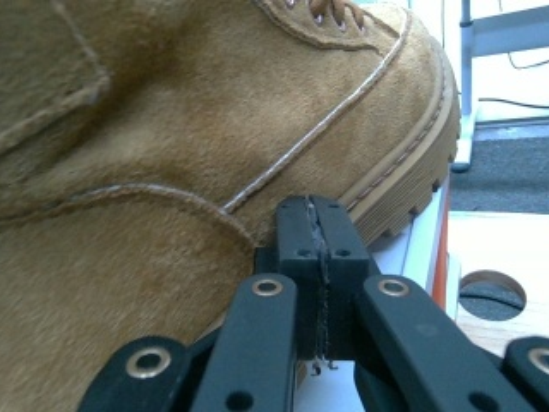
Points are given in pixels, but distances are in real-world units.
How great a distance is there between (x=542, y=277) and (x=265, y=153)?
29.7 centimetres

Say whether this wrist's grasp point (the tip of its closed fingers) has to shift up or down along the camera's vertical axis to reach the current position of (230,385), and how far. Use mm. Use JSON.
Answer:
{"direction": "down", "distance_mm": 18}

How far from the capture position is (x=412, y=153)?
155 millimetres

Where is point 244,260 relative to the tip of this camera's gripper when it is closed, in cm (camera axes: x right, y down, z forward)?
(-1.7, 0.8, -1.3)

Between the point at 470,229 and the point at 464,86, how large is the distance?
133.6 cm

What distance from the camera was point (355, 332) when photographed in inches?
3.13

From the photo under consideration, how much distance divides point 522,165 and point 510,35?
476mm

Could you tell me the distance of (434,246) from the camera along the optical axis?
151 millimetres

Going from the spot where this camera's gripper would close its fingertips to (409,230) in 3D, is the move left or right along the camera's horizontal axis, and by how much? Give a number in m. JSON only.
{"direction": "right", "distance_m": 0.049}

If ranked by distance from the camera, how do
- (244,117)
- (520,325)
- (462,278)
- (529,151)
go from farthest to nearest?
(529,151) > (462,278) > (520,325) > (244,117)

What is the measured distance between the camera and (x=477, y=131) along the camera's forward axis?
58.07 inches

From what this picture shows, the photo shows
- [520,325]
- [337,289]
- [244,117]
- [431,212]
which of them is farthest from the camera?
[520,325]

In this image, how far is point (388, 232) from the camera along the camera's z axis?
0.15 metres

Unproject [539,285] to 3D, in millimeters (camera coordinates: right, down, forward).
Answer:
(213, 64, 297)

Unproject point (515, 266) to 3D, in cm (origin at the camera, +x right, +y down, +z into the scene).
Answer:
(20.6, 5.2, 31.6)

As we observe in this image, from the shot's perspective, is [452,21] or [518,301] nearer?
[518,301]

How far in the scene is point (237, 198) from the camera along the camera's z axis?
0.12 m

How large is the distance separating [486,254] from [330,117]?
0.27 metres

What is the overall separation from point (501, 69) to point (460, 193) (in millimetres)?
886

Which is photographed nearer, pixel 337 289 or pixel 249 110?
pixel 337 289

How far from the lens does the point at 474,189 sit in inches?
49.39

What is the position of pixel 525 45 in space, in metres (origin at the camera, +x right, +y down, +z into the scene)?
(0.906, -0.578, 1.330)

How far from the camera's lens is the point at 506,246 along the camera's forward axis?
334 millimetres

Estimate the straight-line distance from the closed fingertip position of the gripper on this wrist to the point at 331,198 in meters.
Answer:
0.02

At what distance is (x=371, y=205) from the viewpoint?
0.461 feet

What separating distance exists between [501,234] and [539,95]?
154.3 centimetres

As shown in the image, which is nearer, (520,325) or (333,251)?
(333,251)
